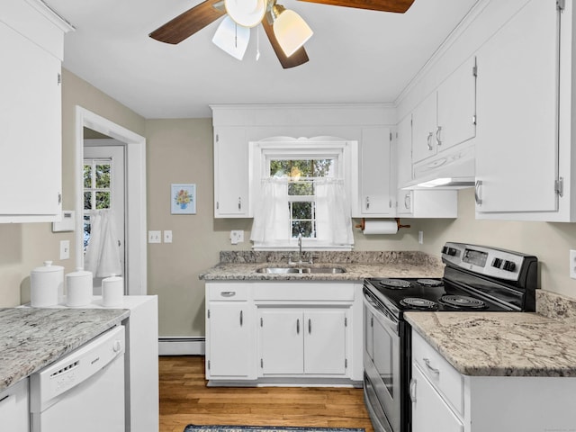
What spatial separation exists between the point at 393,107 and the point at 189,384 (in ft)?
9.49

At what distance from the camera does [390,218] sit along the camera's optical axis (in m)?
3.25

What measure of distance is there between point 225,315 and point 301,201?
130cm

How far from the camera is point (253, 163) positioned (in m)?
3.24

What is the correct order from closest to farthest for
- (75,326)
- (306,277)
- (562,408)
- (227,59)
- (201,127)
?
(562,408) → (75,326) → (227,59) → (306,277) → (201,127)

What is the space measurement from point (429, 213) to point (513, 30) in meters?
1.45

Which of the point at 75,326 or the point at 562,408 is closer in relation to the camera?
the point at 562,408

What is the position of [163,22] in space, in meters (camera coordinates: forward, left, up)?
(1.74, 0.63, 0.97)

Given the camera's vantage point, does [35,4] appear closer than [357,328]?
Yes

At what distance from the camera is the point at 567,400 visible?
1076mm

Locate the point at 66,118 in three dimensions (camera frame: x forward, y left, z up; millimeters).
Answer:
(2268, 1448, 637)

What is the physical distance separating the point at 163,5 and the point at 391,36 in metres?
1.17

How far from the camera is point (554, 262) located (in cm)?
158

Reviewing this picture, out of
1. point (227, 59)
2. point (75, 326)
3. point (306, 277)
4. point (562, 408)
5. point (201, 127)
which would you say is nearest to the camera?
point (562, 408)

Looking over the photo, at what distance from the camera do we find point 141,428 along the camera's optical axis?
1804 millimetres

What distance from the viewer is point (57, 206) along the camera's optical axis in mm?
1753

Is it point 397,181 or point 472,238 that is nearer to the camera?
point 472,238

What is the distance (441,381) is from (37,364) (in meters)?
1.38

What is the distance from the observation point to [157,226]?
3.45 m

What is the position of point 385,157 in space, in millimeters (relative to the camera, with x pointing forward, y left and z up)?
(3088, -868, 524)

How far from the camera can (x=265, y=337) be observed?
2.69 meters

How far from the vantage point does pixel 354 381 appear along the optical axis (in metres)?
2.67

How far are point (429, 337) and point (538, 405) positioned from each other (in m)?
0.36
